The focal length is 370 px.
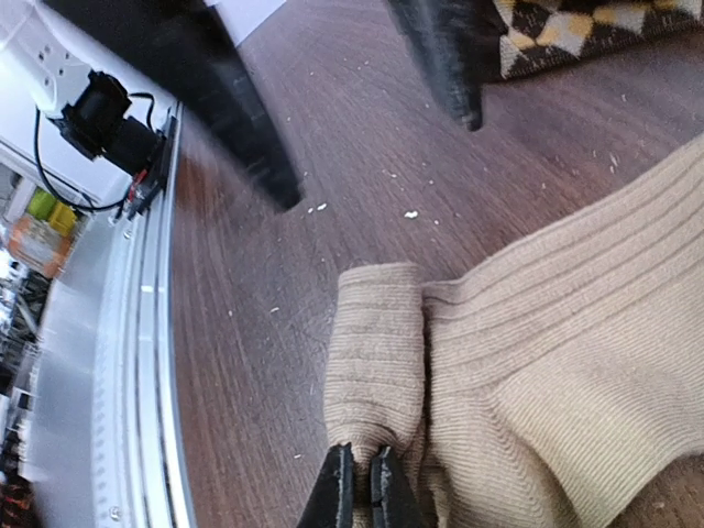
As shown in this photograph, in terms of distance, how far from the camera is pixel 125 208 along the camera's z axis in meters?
0.400

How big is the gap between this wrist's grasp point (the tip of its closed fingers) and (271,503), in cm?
5.4

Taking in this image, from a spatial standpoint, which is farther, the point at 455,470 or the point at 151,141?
the point at 151,141

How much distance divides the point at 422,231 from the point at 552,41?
102 mm

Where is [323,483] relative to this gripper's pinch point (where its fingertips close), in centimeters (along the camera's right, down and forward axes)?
(-0.9, -0.6, -2.1)

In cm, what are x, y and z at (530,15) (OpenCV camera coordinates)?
(8.3, -11.8, 13.9)

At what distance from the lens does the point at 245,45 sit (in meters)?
0.455

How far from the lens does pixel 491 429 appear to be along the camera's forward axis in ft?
0.267

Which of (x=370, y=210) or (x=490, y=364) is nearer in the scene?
(x=490, y=364)

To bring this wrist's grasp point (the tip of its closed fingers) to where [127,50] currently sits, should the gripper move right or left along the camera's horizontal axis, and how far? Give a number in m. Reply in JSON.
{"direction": "left", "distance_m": 0.044}

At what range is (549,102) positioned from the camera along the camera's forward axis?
121 mm

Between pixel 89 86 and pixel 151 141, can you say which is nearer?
pixel 89 86

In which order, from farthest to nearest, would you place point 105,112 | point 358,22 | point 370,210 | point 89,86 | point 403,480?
point 105,112 → point 89,86 → point 358,22 → point 370,210 → point 403,480

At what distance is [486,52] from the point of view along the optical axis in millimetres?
137

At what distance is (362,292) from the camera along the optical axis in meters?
0.112

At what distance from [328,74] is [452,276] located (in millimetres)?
189

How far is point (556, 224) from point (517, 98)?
0.215 ft

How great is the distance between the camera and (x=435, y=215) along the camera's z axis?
0.430ft

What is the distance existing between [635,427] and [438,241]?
85mm

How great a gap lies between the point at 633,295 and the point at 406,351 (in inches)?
2.49

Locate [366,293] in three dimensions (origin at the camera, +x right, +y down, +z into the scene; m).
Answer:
(0.003, 0.009, 0.111)

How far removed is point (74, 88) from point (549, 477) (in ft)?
1.516

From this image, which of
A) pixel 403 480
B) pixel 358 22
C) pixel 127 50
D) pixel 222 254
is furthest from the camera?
pixel 358 22

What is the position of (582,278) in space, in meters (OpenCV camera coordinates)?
(0.060, 0.005, 0.087)

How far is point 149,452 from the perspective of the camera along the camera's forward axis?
0.173 meters

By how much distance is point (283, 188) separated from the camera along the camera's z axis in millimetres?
80

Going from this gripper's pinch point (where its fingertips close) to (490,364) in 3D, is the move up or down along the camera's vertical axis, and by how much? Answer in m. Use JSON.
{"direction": "up", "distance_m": 0.028}
